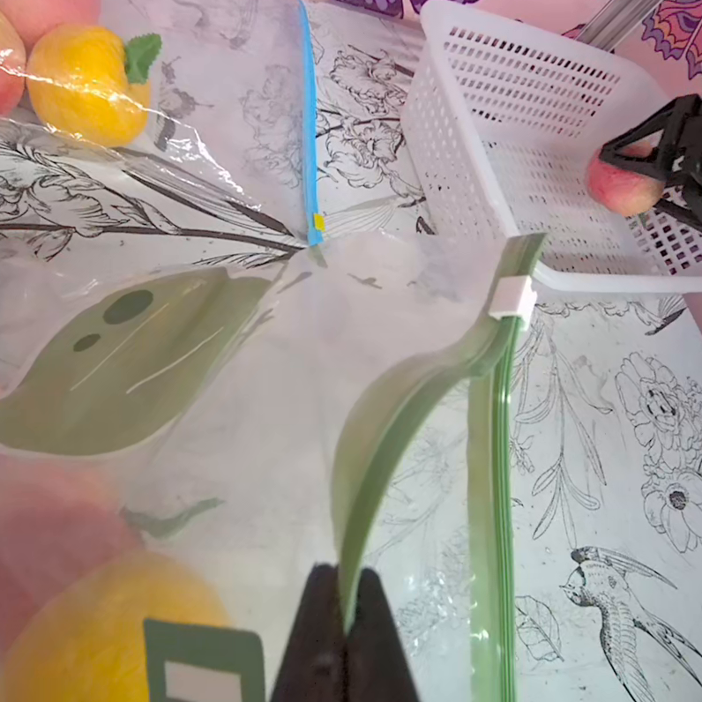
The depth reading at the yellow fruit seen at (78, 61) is 14 inches.
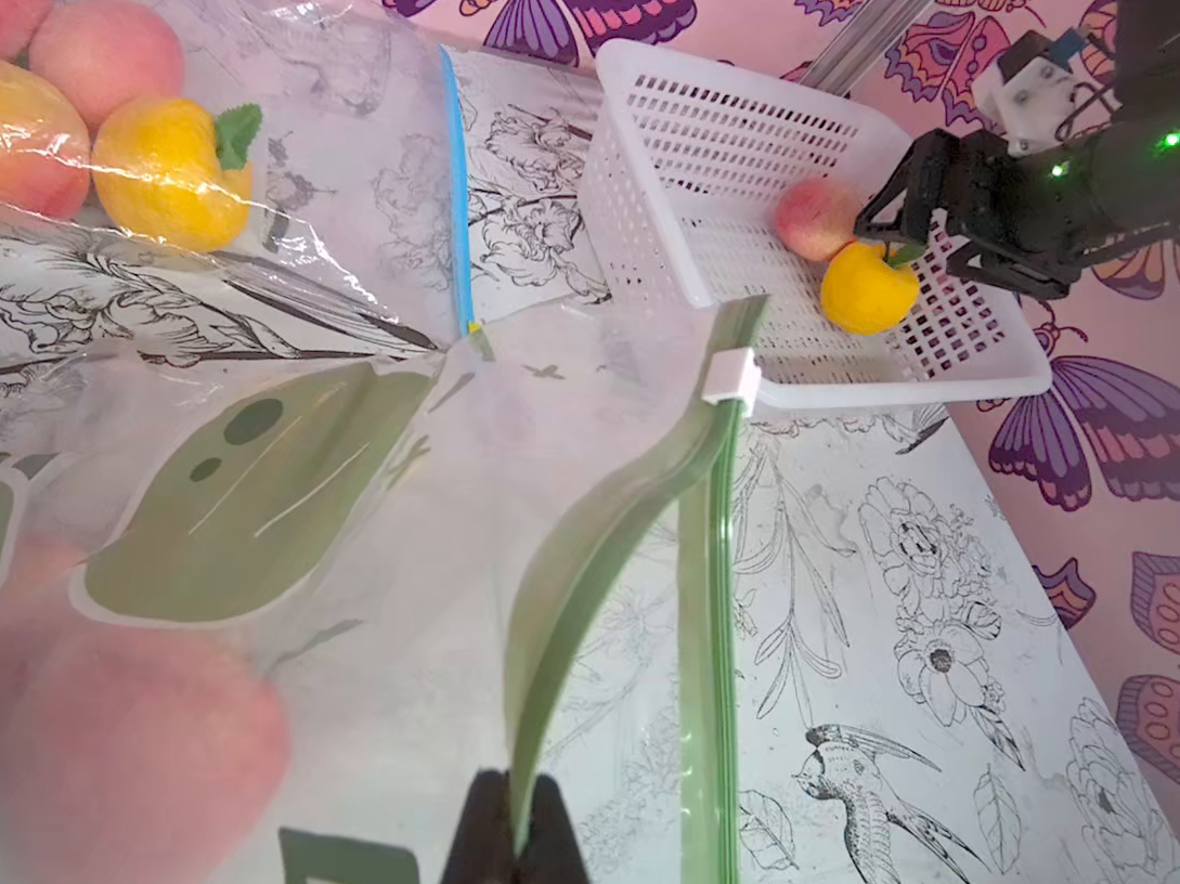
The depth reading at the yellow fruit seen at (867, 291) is 23 inches.
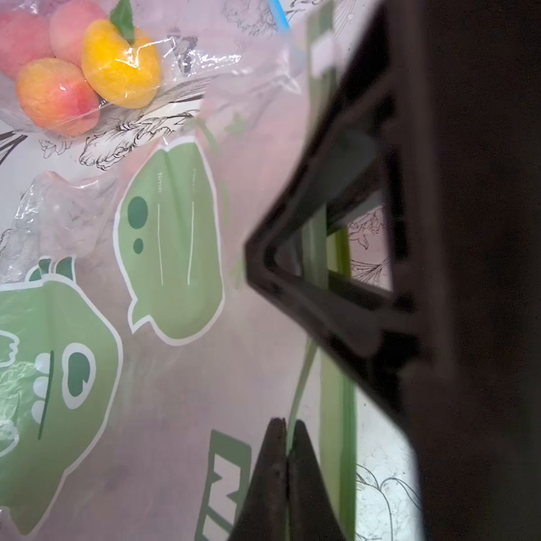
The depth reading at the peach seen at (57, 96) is 11 inches.
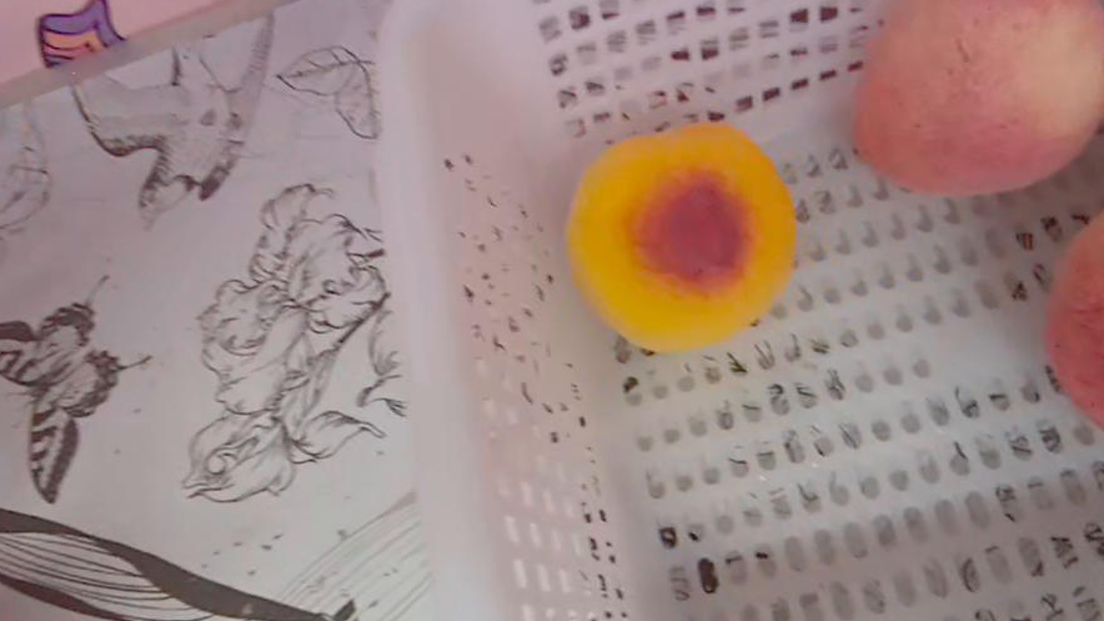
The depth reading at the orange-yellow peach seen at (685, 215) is 10 inches.
